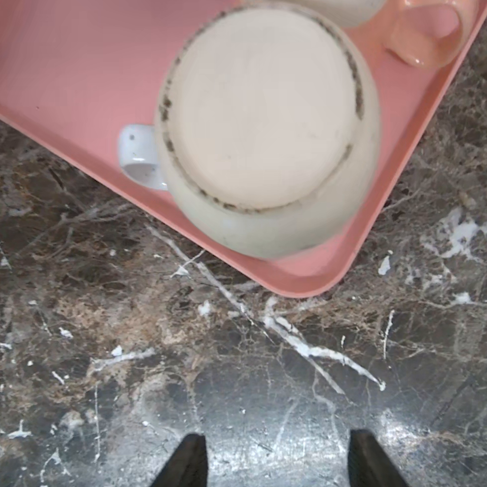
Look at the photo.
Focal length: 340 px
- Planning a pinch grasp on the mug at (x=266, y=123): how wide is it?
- Approximately 7.7 cm.
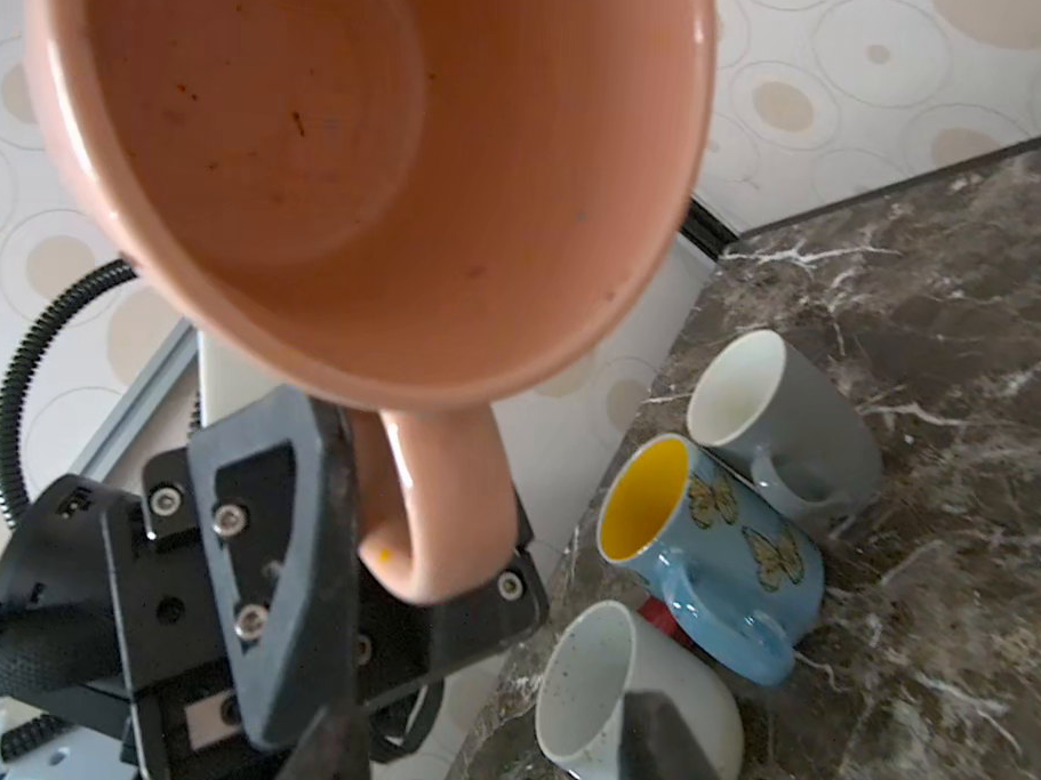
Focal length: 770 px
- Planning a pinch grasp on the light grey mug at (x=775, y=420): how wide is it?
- Approximately 7.7 cm.
